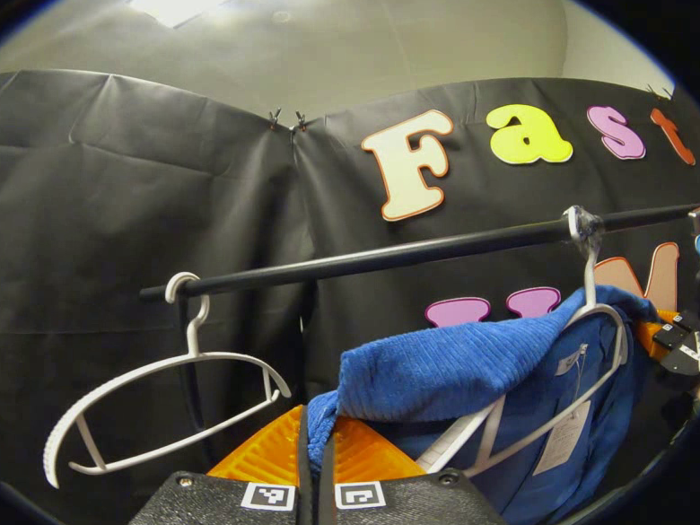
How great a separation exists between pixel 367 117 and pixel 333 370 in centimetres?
87.8

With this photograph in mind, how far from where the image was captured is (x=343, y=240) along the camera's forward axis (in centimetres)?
79.0

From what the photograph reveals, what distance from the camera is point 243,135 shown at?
0.734m

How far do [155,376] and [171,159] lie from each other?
503mm

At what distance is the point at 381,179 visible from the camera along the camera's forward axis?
0.764 m

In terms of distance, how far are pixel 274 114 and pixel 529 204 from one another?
907mm

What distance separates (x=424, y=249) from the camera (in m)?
0.193

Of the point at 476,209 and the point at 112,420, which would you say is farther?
the point at 476,209

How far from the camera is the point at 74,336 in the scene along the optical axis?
0.250 meters

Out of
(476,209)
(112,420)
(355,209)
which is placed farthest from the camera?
(355,209)

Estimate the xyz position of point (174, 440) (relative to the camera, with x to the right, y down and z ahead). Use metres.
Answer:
(-0.290, 0.348, 0.331)

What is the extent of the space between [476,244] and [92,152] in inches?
24.47

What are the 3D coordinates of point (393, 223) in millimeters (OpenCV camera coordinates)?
(113, -113, 727)

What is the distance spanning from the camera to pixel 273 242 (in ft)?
2.297

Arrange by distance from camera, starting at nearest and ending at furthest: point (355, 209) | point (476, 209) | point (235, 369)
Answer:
1. point (235, 369)
2. point (476, 209)
3. point (355, 209)

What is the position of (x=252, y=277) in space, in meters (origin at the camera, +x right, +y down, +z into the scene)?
(-0.075, 0.013, 0.213)

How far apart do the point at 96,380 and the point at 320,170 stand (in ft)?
2.815

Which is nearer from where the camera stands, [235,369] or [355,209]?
[235,369]

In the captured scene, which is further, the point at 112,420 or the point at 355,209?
the point at 355,209

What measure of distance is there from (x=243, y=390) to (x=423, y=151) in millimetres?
786

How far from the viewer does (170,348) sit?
389mm

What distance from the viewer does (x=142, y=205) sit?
1.364ft

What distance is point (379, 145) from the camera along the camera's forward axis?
77.5 cm
